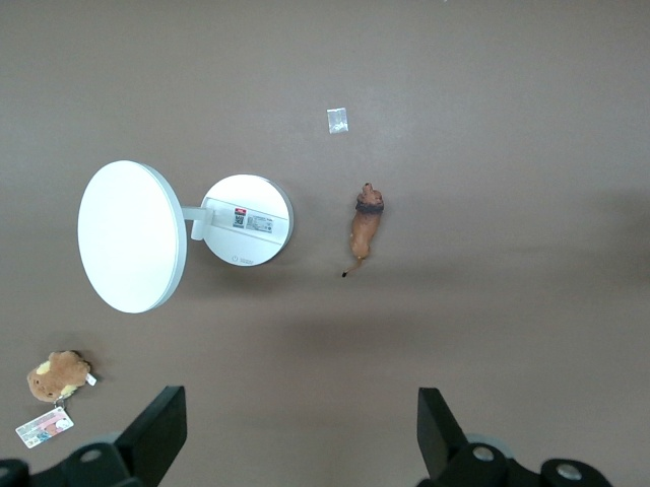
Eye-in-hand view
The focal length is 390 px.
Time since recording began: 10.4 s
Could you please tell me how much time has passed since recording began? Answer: 10.4 seconds have passed since recording began.
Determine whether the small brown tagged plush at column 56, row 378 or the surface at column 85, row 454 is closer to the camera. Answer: The surface at column 85, row 454
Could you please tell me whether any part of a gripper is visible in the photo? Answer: Yes, two black fingers.
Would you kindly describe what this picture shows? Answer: A plain grey-brown surface holds a white device with two round discs, a small brown figurine, a fuzzy brown plush with a tag and a small clear or silvery packet, with two black gripper fingers at the bottom edge.
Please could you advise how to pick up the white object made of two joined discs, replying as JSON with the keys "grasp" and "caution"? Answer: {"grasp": "Hold it gently by the narrow joint between the discs or by the rim of one disc", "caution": "Avoid squeezing hard or twisting the joint, and keep the flat faces from being scratched"}
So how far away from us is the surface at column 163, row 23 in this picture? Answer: 50 cm
